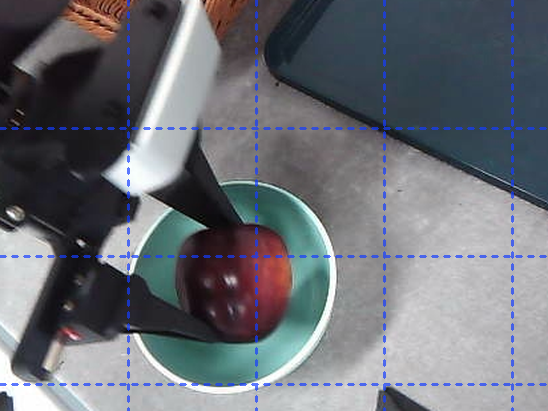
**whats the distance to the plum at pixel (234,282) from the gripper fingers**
~15.9 cm

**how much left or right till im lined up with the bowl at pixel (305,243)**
6.1 cm to the right

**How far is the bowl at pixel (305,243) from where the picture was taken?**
~33.3 cm

